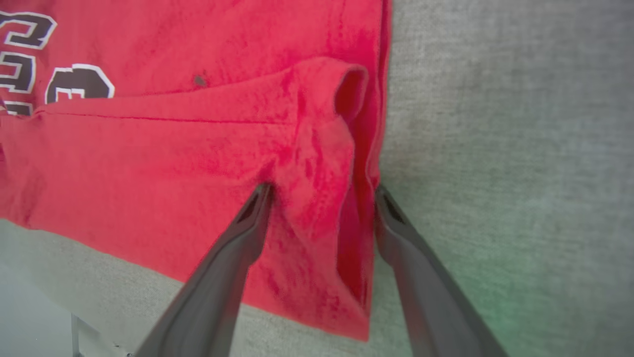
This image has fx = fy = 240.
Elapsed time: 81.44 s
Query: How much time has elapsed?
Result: The elapsed time is 81.44 seconds.
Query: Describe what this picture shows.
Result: Two dark gripper fingers are at the edge of a folded red piece of fabric with white-and-black lettering, which lies on a greyish surface.
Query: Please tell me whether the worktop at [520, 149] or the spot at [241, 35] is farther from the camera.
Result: the spot at [241, 35]
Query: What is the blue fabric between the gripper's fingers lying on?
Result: The fabric is red, not blue, and it lies on a plain greyish surface.
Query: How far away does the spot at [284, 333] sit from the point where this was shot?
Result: 11.4 cm
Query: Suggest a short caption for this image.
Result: Gripper handling folded cloth
